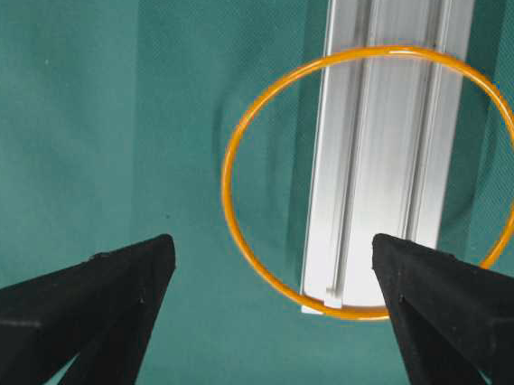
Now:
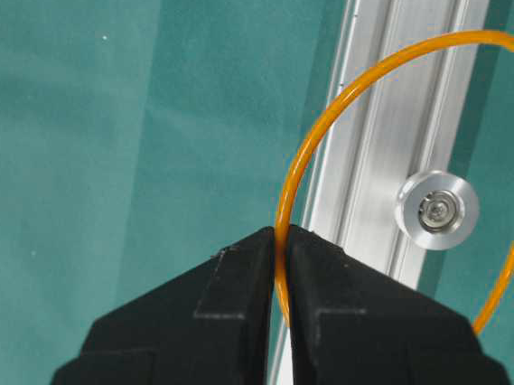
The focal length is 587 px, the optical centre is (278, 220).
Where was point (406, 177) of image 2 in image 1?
out of view
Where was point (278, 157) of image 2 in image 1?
out of view
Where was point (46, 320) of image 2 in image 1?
[70, 142]
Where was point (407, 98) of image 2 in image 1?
out of view
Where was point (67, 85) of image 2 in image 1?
out of view
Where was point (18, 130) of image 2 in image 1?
out of view
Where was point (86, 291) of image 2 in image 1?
[107, 105]
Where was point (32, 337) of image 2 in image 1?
[58, 163]
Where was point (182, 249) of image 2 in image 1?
[204, 47]
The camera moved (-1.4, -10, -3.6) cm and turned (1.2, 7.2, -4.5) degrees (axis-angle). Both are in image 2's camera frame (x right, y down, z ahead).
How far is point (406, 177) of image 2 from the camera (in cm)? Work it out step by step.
In image 1: out of view, so can't triangulate
Estimated depth ≈ 29.3 cm
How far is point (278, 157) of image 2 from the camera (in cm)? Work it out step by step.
In image 1: out of view, so can't triangulate
Estimated depth ≈ 31.5 cm
